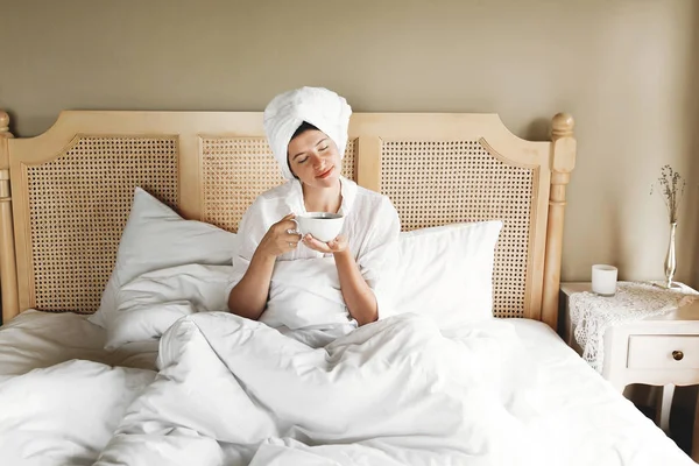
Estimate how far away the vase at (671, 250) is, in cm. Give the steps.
Edges: (671, 222), (669, 288)
True span ~ 22.8 cm
Span in the image = sqrt((671 - 669)**2 + (288 - 222)**2) = 66 px
Focal length ~ 670 px
Distance from the camera = focal length * true span / span in the image = 670 * 22.8 / 66 = 231.5 cm
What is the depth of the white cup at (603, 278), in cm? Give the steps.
Edges: (604, 264), (604, 296)
True span ~ 10.6 cm
Span in the image = 296 - 264 = 32 px
Distance from the camera = focal length * true span / span in the image = 670 * 10.6 / 32 = 221.9 cm
